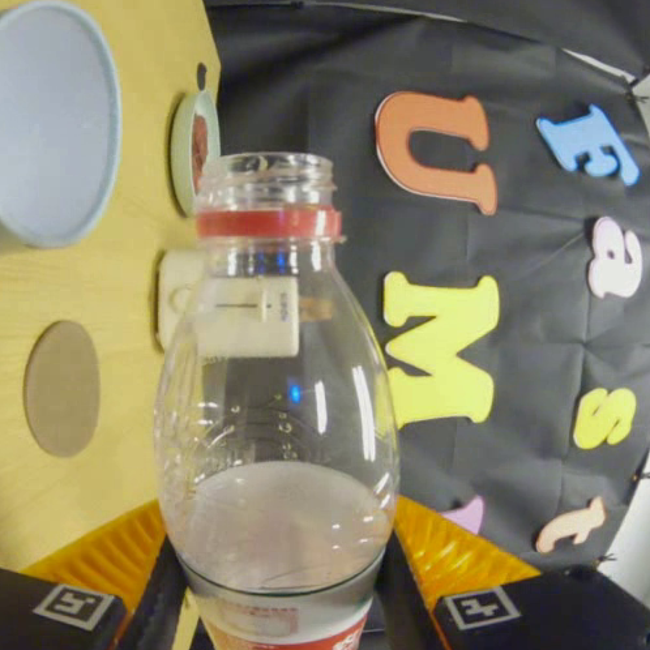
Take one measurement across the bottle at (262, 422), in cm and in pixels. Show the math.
Real size ≈ 5.7 cm
Edges: (155, 431), (393, 412)
Apparent size = sqrt((393 - 155)^2 + (431 - 412)^2) = 239 px
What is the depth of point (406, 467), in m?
0.846
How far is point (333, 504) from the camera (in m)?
0.088
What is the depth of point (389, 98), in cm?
81.8
